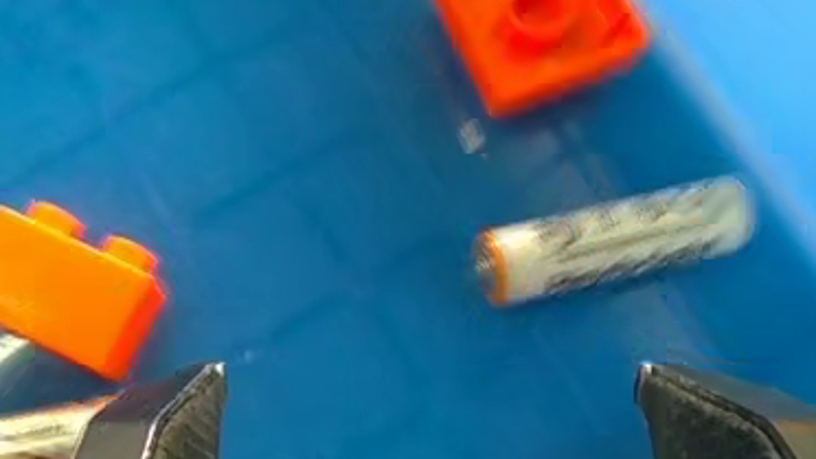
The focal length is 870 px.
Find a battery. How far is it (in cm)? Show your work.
Position in the image: (683, 225)
Endpoints: (477, 272), (753, 209)
Apparent span = √((753 - 477)² + (272 - 209)²) = 283 px
Physical span ≈ 4.8 cm
Distance from the camera = focal length × physical span / apparent span = 870 × 4.8 / 283 = 14.8 cm
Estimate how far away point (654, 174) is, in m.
0.156
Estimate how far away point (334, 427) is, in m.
0.150
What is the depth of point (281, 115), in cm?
16.3
